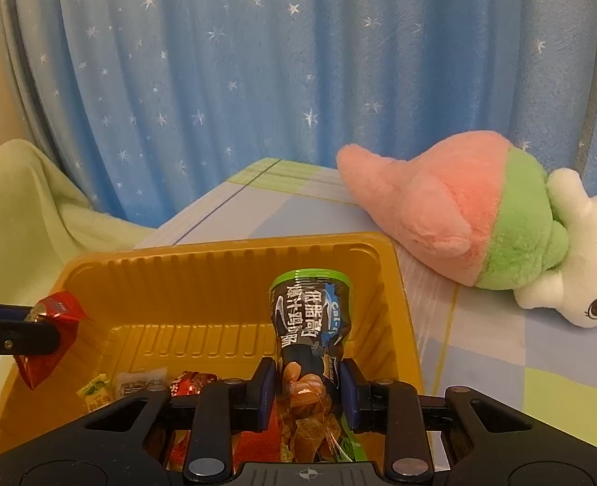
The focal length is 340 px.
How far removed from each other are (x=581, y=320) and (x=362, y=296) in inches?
8.14

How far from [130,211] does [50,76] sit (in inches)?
20.64

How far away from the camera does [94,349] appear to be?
10.24 inches

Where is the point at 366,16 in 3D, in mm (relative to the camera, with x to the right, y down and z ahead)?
(91, -321, 405)

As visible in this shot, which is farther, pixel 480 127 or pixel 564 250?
pixel 480 127

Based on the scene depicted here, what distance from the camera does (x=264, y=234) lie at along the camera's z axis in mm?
391

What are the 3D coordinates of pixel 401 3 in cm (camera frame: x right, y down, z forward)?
(13.5, -33.4, 37.9)

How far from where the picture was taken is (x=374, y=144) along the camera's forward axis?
52.7 cm

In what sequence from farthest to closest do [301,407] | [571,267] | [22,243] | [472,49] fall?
[22,243]
[472,49]
[571,267]
[301,407]

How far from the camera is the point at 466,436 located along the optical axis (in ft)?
0.20

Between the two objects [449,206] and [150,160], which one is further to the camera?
[150,160]

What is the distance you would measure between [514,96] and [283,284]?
0.40 meters

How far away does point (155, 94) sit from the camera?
25.17 inches

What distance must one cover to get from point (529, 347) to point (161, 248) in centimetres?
31.4

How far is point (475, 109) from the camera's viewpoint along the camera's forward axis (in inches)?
19.03

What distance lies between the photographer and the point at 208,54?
22.14 inches

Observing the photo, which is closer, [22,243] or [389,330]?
[389,330]

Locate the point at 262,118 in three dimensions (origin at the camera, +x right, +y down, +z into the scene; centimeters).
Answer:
(-6.5, -22.3, 59.5)

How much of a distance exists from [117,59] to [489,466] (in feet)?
3.18

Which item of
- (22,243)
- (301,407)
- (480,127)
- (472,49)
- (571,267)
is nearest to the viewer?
(301,407)

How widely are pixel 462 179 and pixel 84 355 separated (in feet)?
1.12

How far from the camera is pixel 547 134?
334 millimetres

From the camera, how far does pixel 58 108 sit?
2.695 ft
